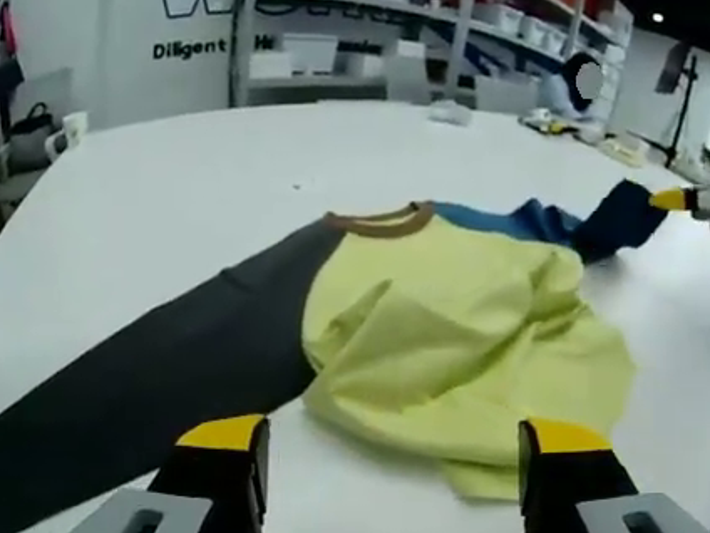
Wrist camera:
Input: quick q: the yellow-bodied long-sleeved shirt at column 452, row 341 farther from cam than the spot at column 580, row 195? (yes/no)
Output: no
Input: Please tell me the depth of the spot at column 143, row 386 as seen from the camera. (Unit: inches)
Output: roughly 8 inches
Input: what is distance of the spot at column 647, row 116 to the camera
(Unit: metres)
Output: roughly 3.45 metres
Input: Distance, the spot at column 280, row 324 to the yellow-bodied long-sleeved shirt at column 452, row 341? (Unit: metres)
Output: roughly 0.13 metres
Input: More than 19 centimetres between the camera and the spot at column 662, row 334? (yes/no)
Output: yes
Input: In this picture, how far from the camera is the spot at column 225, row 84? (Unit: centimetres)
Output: roughly 221 centimetres
